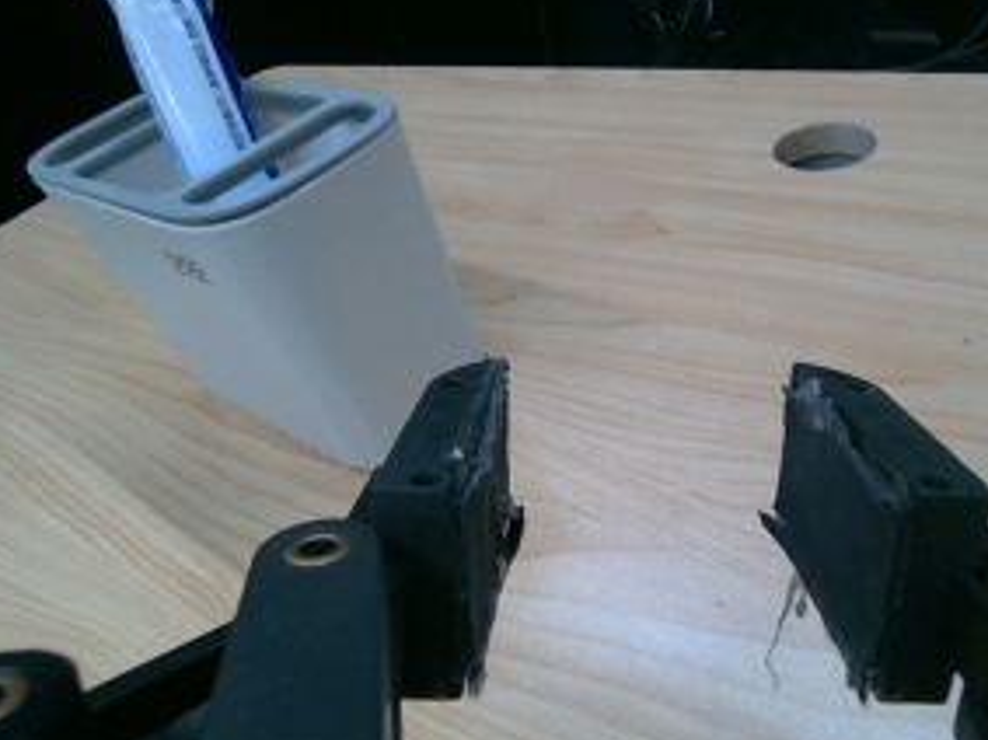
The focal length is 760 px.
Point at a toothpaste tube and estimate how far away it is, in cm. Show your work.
Pixel: (172, 40)
Opposite edges: (142, 81), (223, 48)
Apparent span = √((223 − 142)² + (81 − 48)²) = 87 px
Physical span ≈ 2.7 cm
Distance = focal length × physical span / apparent span = 760 × 2.7 / 87 = 23.6 cm
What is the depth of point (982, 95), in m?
0.38
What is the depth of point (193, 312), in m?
0.26
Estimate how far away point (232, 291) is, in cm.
22.1
